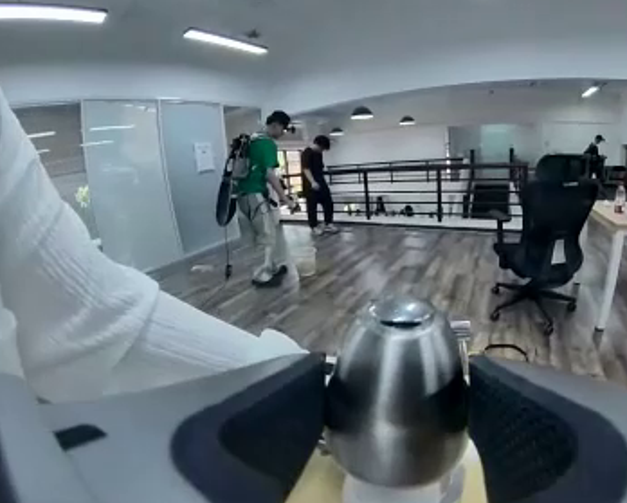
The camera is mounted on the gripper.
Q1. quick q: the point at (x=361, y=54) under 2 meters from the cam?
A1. No.

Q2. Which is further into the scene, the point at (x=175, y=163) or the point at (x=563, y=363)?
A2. point at (x=175, y=163)

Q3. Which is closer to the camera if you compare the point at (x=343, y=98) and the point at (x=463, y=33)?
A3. point at (x=463, y=33)

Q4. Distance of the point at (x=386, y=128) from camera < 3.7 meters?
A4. No.

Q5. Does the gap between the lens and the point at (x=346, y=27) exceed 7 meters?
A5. No.

